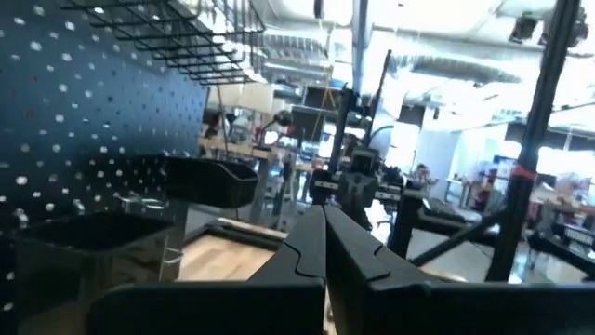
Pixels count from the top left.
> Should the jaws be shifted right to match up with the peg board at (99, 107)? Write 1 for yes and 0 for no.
0
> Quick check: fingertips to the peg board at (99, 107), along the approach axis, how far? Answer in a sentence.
Moving straight along its axis, the tool tip reaches the level of the peg board at (99, 107) after 19.5cm.
